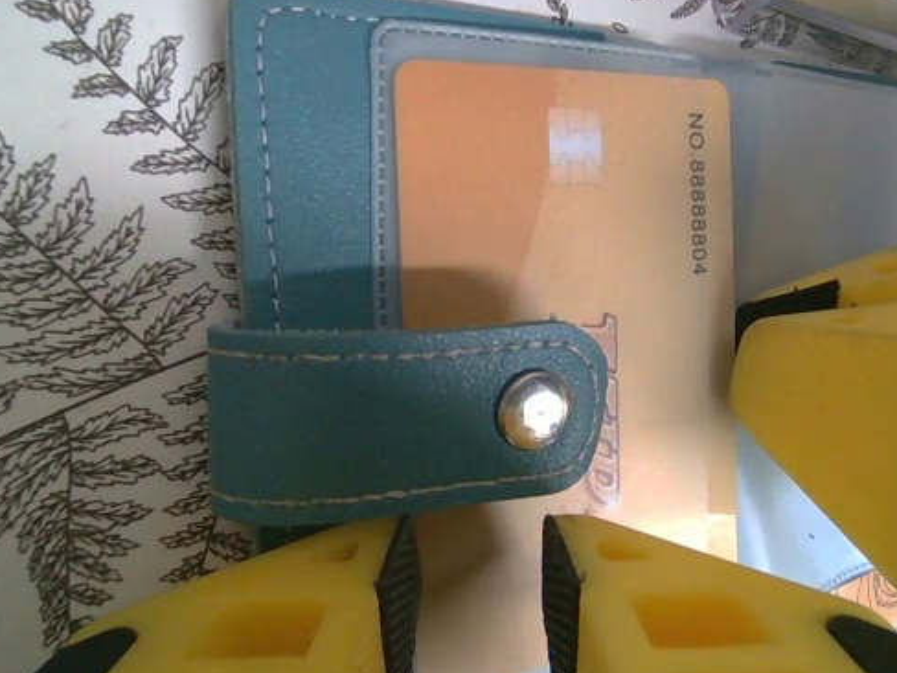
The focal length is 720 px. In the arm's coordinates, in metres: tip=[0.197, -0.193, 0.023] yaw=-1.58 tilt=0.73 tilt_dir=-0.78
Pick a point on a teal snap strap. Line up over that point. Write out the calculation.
Teal snap strap: at (370, 414)
Going straight down, the gripper lands at: (469, 541)
Offset right in the picture ≈ -0.019 m
Offset up in the picture ≈ 0.020 m
Picture right, in the arm's axes = (cos(yaw), sin(yaw)) = (cos(-1.58), sin(-1.58)) = (-0.009, -1.000)
Picture up, in the arm's axes = (-sin(yaw), cos(yaw)) = (1.000, -0.009)
Move = offset right * picture right + offset up * picture up = -0.019 * (-0.009, -1.000) + 0.020 * (1.000, -0.009) = (0.020, 0.019) m
Target = tip + move = (0.197, -0.193) + (0.020, 0.019) = (0.217, -0.174) m
Distance to move = sqrt(0.020^2 + 0.019^2) = 0.028 m
Lined up to begin with (within 0.02 m)? 0.028 >= 0.02, so no
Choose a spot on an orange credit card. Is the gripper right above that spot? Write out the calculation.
Orange credit card: at (554, 210)
Going straight down, the gripper lands at: (469, 541)
Offset right in the picture ≈ 0.012 m
Offset up in the picture ≈ 0.045 m
Picture right, in the arm's axes = (cos(yaw), sin(yaw)) = (cos(-1.58), sin(-1.58)) = (-0.009, -1.000)
Picture up, in the arm's axes = (-sin(yaw), cos(yaw)) = (1.000, -0.009)
Move = offset right * picture right + offset up * picture up = 0.012 * (-0.009, -1.000) + 0.045 * (1.000, -0.009) = (0.045, -0.012) m
Target = tip + move = (0.197, -0.193) + (0.045, -0.012) = (0.242, -0.205) m
Distance to move = sqrt(0.045^2 + (-0.012)^2) = 0.047 m
Lined up (within 0.02 m)? 0.047 >= 0.02, so no
